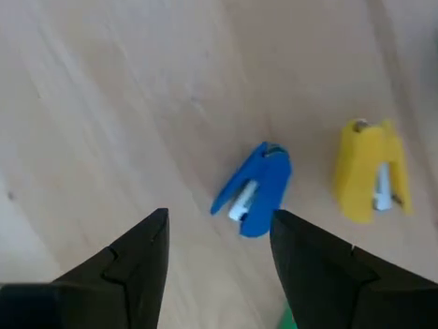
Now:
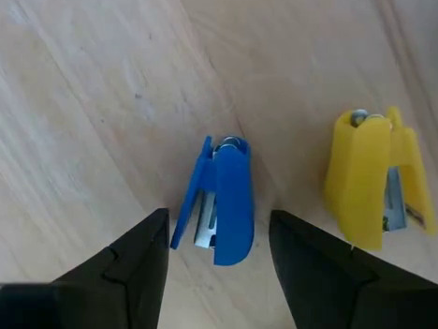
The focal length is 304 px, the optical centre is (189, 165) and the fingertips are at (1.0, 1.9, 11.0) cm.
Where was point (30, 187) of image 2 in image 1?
[96, 165]
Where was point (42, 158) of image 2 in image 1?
[110, 142]
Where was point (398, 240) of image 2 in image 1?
[383, 217]
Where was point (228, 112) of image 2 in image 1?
[262, 116]
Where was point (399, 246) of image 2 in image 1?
[384, 222]
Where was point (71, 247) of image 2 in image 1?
[125, 215]
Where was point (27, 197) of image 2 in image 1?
[94, 172]
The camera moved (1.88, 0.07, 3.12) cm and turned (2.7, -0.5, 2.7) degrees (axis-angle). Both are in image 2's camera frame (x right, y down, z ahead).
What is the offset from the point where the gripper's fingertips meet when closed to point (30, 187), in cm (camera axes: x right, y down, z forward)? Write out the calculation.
Match in image 1: (96, 165)
Lens distortion: small
With the camera's turn undone = (96, 165) rotated by (-2.7, 0.5, -2.7) degrees = (99, 184)
Parallax in x = 99 - 30 = 69 px
Pixels from centre = 99 - 189 = -90 px
Depth = (focal length · move right - pixels from centre · move ahead) / parallax = (304 · 1.88 - (-90) · 3.12) / 69 = (571.52 - (-280.8)) / 69 = 852.32 / 69 = 12.4 cm
Right of the camera = (x - centre x) · depth / focal length = (30 - 189) · 12.4 / 304 = -6.5 cm
Down from the camera = (y - centre y) · depth / focal length = (187 - 165) · 12.4 / 304 = 0.9 cm
From the fingertips = (right, down, depth) - fingertips = (-6.5, 0.9, 12.4) - (1.0, 1.9, 11.0) = (-7.5, -1.0, 1.4) cm
Between the fingers? no
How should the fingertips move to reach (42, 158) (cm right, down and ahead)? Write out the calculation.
Match in image 1: (110, 142)
Lens distortion: small
With the camera's turn undone = (110, 142) rotated by (-2.7, 0.5, -2.7) degrees = (112, 160)
Parallax in x = 112 - 42 = 70 px
Pixels from centre = 112 - 189 = -77 px
Depth = (focal length · move right - pixels from centre · move ahead) / parallax = (304 · 1.88 - (-77) · 3.12) / 70 = (571.52 - (-240.24)) / 70 = 811.76 / 70 = 11.6 cm
Right of the camera = (x - centre x) · depth / focal length = (42 - 189) · 11.6 / 304 = -5.6 cm
Down from the camera = (y - centre y) · depth / focal length = (158 - 165) · 11.6 / 304 = -0.3 cm
From the fingertips = (right, down, depth) - fingertips = (-5.6, -0.3, 11.6) - (1.0, 1.9, 11.0) = (-6.6, -2.2, 0.6) cm
Between the fingers? no
